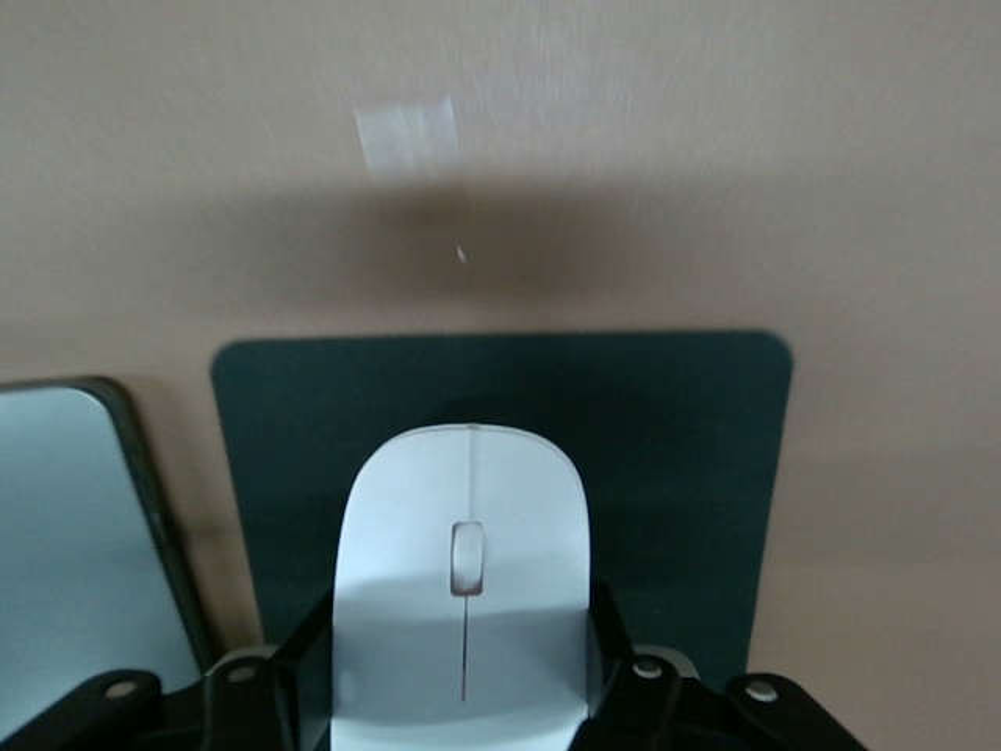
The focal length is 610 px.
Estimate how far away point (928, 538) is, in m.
0.192
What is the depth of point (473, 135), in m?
0.152
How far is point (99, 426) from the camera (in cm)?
16.6
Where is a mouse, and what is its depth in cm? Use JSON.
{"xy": [463, 567], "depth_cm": 14.0}
